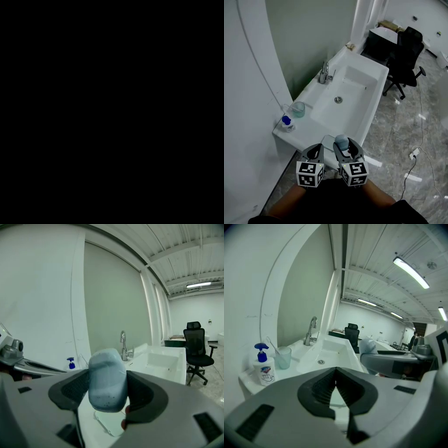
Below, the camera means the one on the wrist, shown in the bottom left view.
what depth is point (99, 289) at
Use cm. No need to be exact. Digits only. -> 72
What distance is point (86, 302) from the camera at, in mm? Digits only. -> 627
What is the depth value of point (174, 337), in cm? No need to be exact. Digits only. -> 241
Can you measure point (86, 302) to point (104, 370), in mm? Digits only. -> 701
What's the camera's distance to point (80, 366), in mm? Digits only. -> 413
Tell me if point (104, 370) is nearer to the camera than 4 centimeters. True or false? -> false
